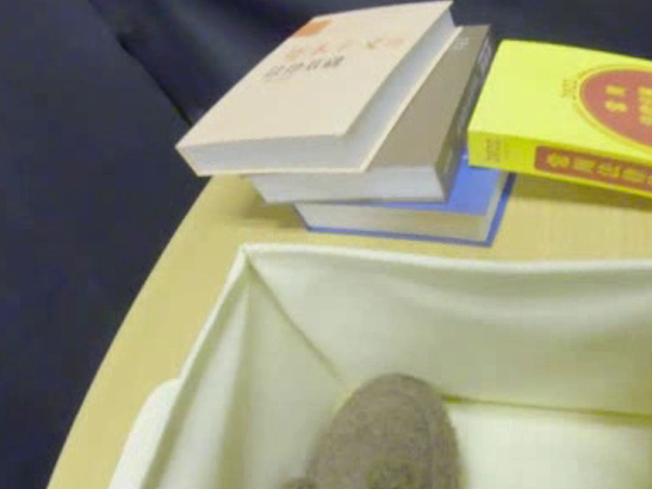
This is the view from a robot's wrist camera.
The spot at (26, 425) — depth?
30.6 in
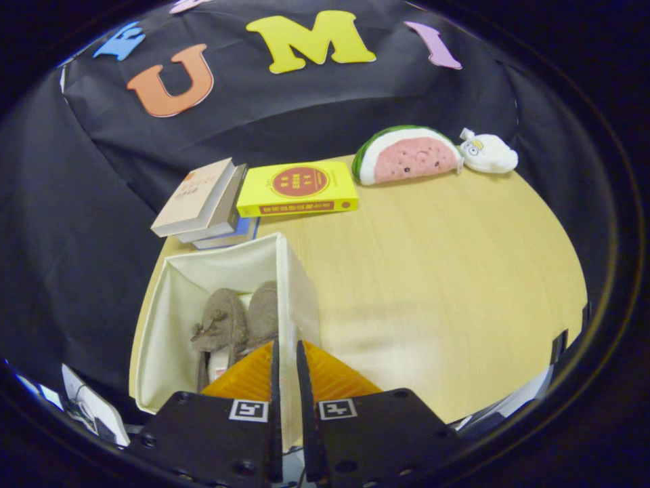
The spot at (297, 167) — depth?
21.6 in
